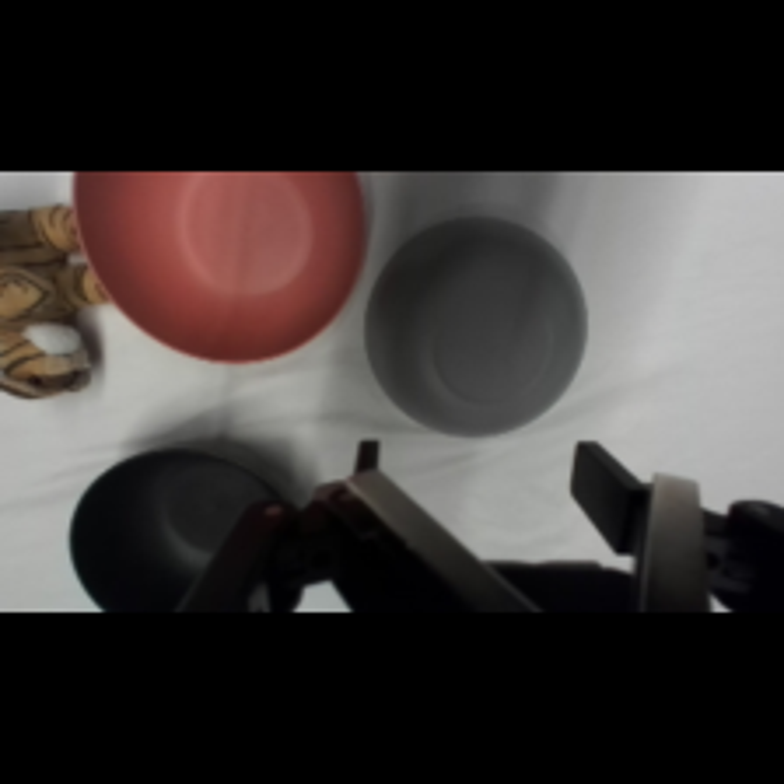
Q: Direction check: does moving the grey bowl near (477, 327) to the red-pink bowl near (215, 264) mean going left or right in the image?
A: Left.
Q: Assess: is the grey bowl near (477, 327) too wide for a finger spread of 40 cm? (Y/N)
A: N.
